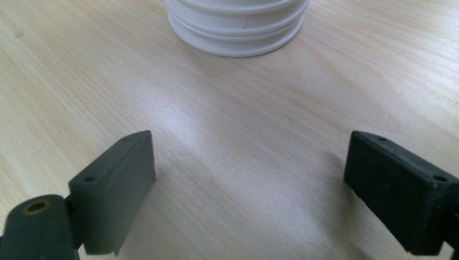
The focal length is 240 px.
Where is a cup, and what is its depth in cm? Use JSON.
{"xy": [232, 28], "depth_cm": 11.8}
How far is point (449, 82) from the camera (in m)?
0.128
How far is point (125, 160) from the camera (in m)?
0.068
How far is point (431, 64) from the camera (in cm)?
13.4
